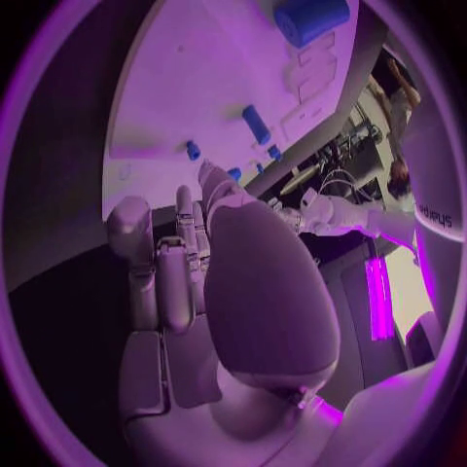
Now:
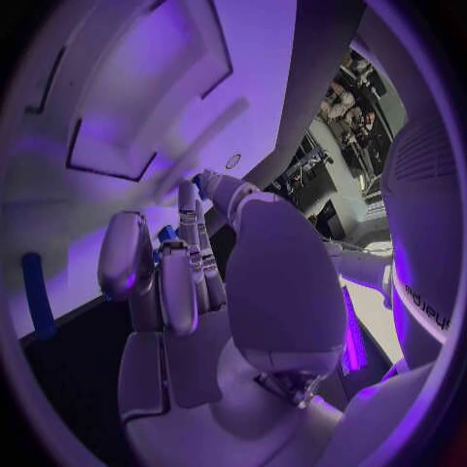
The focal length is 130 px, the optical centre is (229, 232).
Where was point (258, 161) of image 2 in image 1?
[324, 118]
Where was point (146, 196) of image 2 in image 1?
[283, 116]
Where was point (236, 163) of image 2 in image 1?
[316, 116]
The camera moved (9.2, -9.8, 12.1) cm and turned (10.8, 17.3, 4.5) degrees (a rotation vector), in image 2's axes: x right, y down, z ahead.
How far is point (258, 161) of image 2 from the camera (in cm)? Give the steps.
Match in image 1: (324, 118)
Lens distortion: too large to triangulate
Depth ≈ 22.9 cm
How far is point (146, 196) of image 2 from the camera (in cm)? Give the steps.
Match in image 1: (283, 116)
Lens distortion: too large to triangulate
Depth ≈ 9.9 cm
